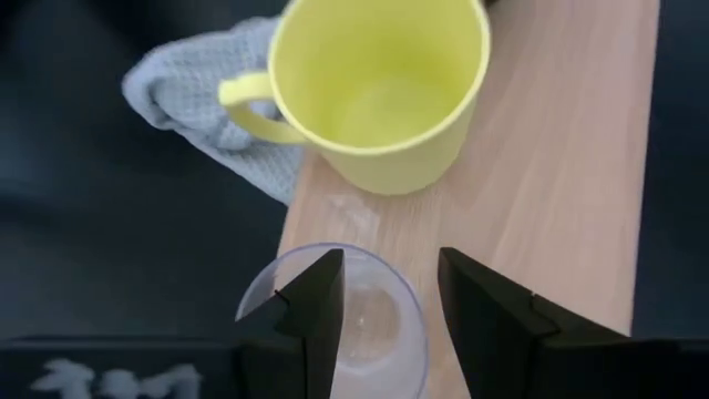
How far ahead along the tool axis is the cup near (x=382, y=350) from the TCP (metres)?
About 0.061 metres.

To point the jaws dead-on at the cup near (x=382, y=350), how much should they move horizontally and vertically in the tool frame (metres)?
Right by 0.004 metres, then down by 0.091 metres.

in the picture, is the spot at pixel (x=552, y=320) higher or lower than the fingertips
Lower.

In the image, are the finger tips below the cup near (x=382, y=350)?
No.

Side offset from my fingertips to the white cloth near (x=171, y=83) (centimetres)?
Left by 14.5 centimetres.

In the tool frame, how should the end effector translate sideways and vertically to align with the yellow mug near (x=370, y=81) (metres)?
Left by 0.002 metres, then up by 0.048 metres.

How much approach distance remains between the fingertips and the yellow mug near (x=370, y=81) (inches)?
About 5.1 inches.

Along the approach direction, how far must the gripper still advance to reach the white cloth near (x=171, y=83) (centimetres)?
About 17.6 centimetres.

